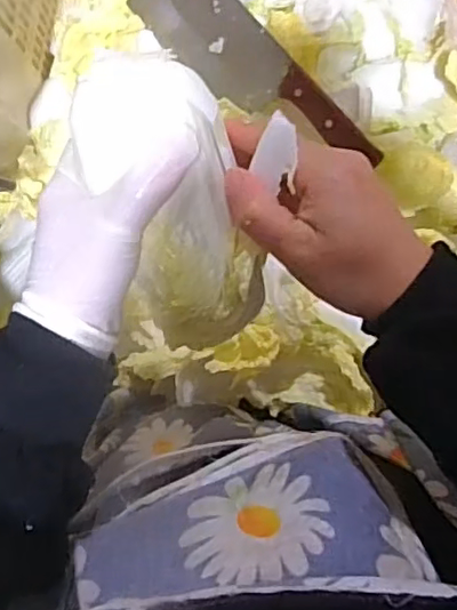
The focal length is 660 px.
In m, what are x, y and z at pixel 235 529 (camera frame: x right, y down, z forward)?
(0.002, 0.114, 0.344)

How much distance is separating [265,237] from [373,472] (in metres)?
0.146

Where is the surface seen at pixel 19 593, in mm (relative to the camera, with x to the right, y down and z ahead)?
(-88, 121, 273)

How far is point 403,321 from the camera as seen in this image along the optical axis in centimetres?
31.4

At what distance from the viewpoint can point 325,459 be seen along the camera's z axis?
360mm

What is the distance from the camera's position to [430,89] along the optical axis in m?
0.660

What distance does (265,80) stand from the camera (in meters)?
0.636

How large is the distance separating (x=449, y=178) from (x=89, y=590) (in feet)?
1.533

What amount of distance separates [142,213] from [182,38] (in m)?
0.431

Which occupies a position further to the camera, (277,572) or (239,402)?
(239,402)

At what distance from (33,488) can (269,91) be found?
469 mm

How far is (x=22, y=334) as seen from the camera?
0.300 metres

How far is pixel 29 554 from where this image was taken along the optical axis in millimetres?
280

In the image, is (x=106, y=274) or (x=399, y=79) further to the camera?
(x=399, y=79)

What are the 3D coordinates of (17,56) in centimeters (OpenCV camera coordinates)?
(-18.8, -22.3, 56.7)

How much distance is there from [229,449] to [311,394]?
196 mm

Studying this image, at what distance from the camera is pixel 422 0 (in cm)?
64.7

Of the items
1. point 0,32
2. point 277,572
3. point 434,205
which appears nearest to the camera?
point 277,572

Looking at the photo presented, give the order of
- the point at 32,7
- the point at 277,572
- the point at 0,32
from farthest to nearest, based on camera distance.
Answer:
1. the point at 32,7
2. the point at 0,32
3. the point at 277,572

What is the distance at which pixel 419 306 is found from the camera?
0.311 metres

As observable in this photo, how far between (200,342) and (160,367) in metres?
0.207

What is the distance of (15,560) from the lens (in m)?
0.275

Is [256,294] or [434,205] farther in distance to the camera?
[434,205]
